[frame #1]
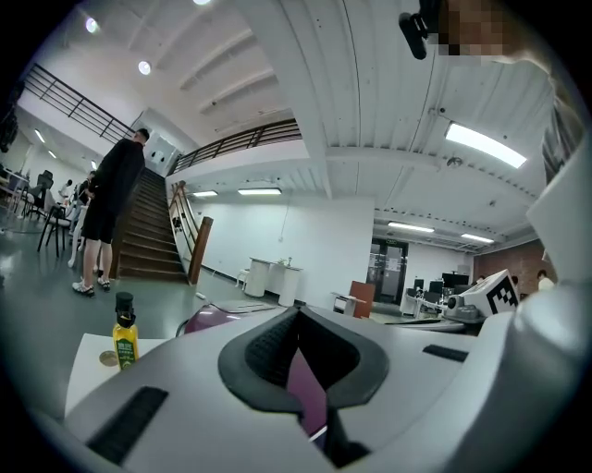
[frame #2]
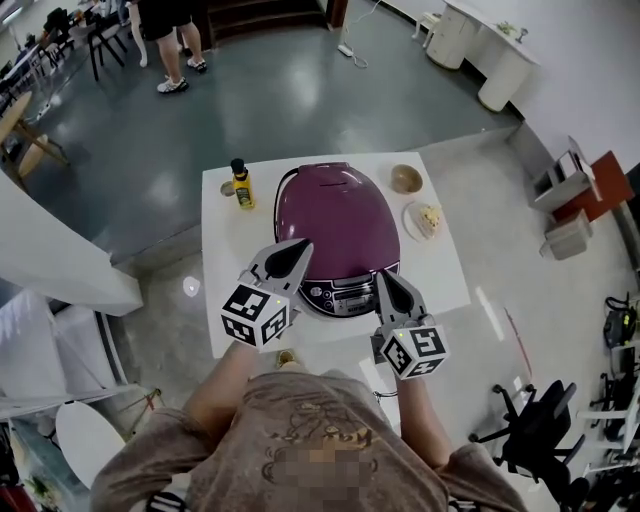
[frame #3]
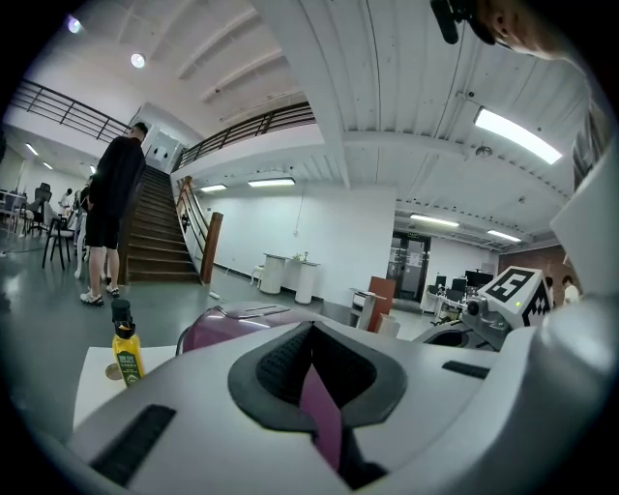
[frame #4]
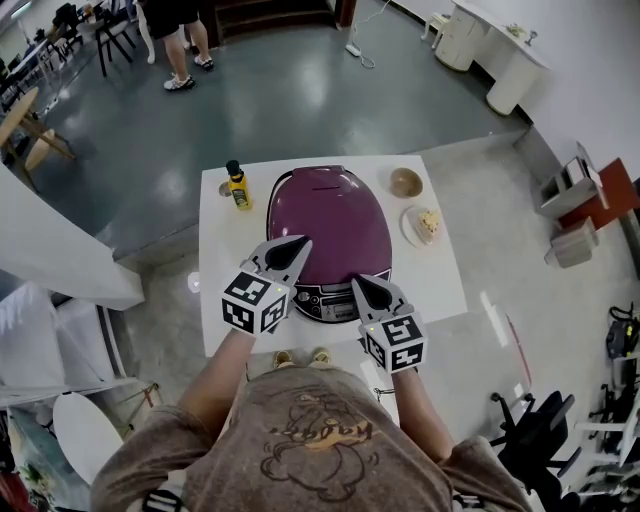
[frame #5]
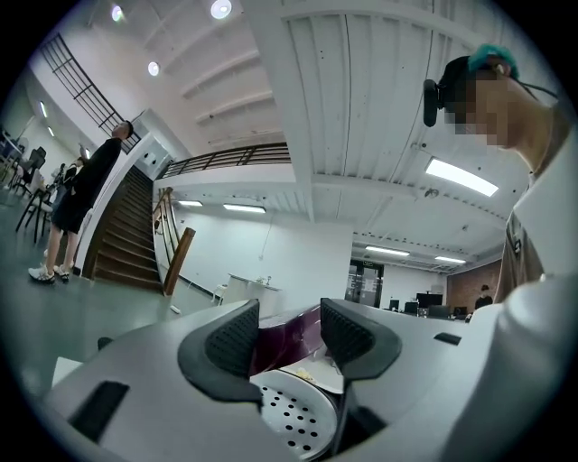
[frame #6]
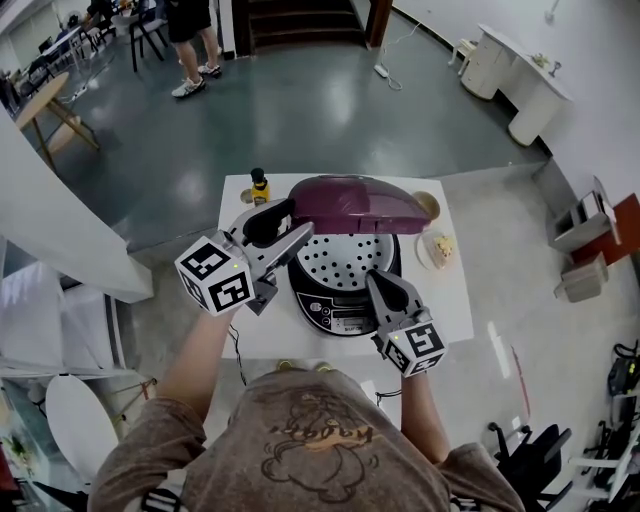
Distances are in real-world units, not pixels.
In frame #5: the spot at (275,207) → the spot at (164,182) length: 3.89 m.
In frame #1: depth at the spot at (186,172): 3.31 m.
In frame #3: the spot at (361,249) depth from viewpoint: 2.69 m.
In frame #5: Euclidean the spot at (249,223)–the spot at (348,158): 2.77 m.
